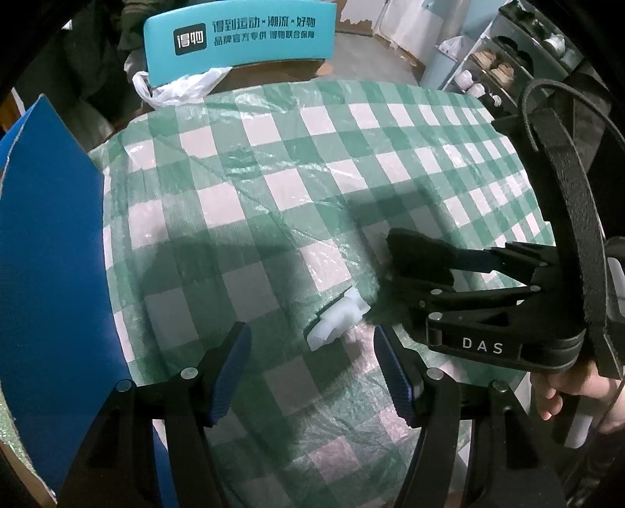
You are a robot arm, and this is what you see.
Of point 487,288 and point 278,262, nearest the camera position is point 278,262.
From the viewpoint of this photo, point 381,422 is 0.15 m away.
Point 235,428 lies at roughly 0.12 m from the camera.
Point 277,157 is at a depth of 0.19 m.
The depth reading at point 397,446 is 0.14 m.
